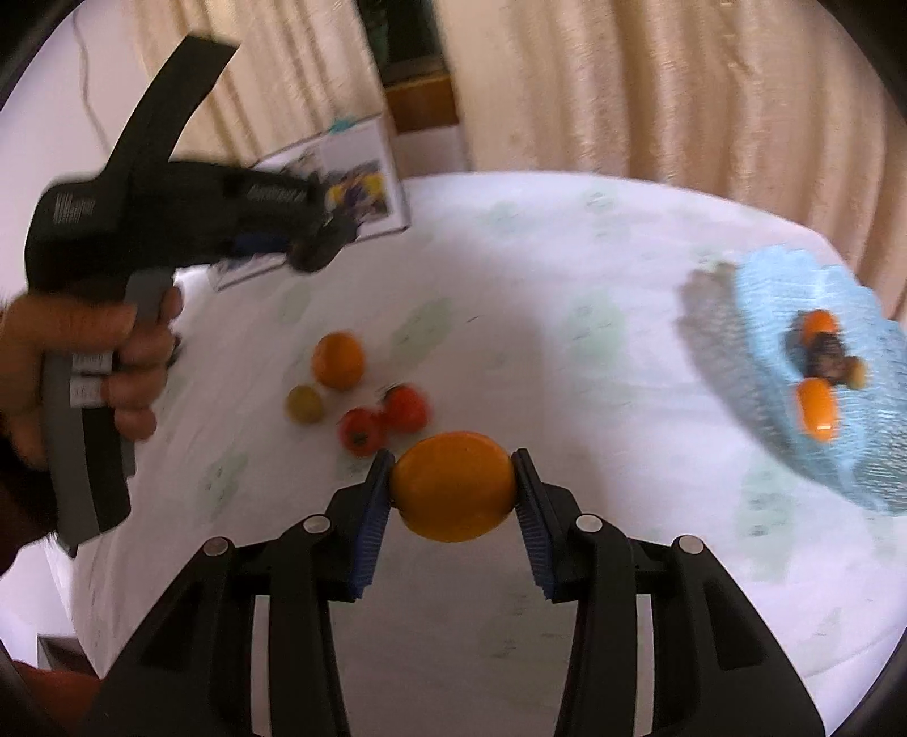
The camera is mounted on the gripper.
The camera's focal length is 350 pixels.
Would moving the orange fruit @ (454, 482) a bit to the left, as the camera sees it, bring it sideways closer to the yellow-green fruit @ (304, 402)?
Yes
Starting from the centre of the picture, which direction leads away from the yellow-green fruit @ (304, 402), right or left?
Right
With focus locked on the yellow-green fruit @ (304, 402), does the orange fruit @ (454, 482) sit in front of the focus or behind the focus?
In front of the focus
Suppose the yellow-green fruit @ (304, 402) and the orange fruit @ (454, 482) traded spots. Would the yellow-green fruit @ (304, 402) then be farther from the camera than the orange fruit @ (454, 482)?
No
